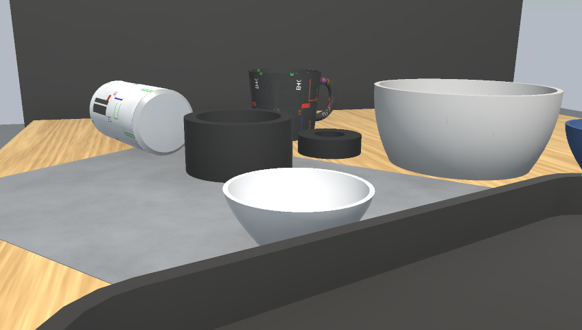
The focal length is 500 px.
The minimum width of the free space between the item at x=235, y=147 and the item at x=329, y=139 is 3.3 centimeters.
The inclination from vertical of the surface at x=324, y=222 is 24 deg.
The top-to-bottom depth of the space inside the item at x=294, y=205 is 3.6 centimeters.
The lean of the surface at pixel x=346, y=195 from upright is 29 deg.
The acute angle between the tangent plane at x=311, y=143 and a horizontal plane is 90 deg.
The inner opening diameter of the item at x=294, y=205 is 7.6 centimeters.
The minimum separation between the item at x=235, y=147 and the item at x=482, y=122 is 8.1 centimeters.
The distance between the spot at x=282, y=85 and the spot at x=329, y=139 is 10.3 centimeters.
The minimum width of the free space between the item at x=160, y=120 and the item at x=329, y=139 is 10.8 centimeters.
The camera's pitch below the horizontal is 14 deg.
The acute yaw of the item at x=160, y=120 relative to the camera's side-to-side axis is 49 deg.
